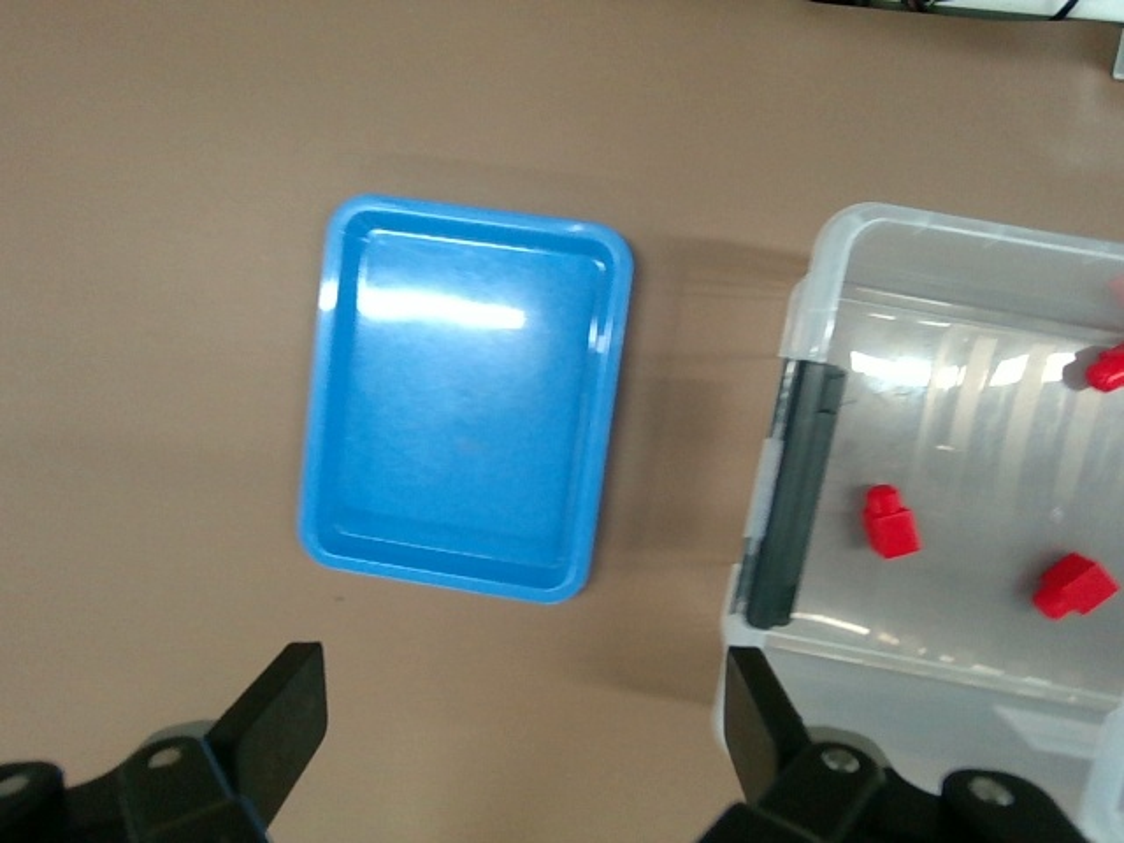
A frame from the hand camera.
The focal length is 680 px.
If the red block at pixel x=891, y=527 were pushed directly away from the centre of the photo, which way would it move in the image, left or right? Right
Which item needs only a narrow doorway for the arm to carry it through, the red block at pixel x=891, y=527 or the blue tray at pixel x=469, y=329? The red block
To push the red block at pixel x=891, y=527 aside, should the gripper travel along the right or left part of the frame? Right
